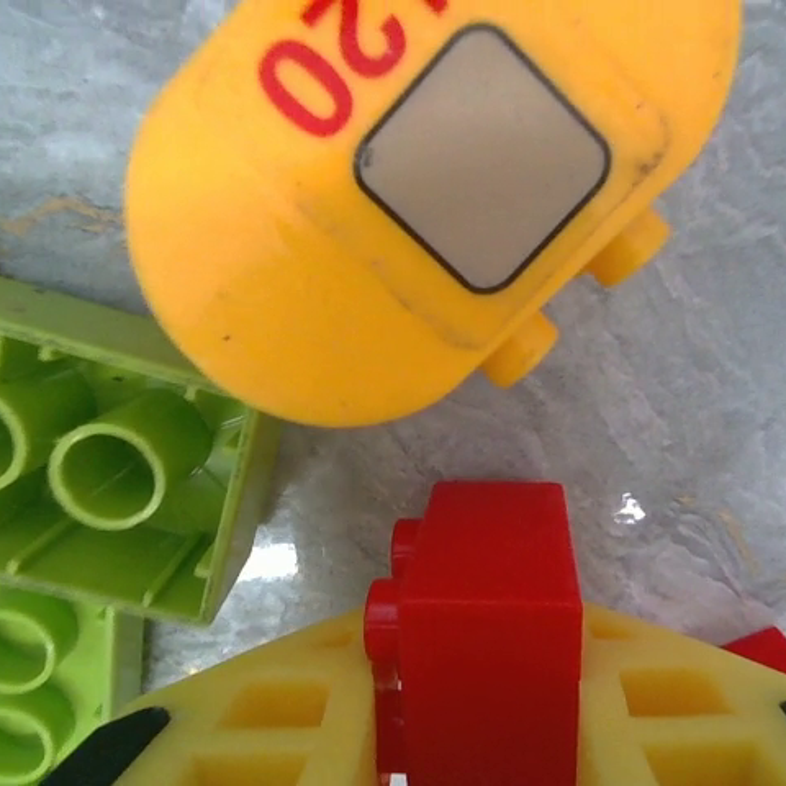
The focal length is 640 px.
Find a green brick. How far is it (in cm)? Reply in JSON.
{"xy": [105, 478], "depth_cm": 8.1}
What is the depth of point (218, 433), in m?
0.086
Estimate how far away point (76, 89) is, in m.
0.085
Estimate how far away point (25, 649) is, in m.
0.094
